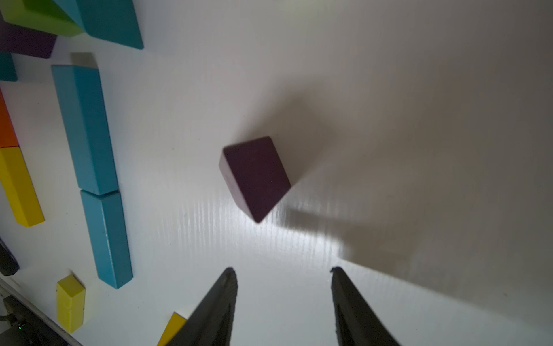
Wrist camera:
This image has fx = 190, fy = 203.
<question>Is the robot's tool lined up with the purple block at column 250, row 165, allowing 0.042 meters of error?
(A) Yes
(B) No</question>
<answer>B</answer>
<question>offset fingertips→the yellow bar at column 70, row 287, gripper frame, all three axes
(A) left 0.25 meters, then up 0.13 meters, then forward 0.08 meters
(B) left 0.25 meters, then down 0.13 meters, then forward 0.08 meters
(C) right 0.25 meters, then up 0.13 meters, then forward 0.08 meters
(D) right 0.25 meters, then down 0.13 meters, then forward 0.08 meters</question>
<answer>B</answer>
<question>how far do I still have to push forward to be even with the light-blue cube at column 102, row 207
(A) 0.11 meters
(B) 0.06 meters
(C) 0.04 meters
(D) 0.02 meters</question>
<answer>B</answer>
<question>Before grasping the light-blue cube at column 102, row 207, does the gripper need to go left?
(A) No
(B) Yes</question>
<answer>B</answer>
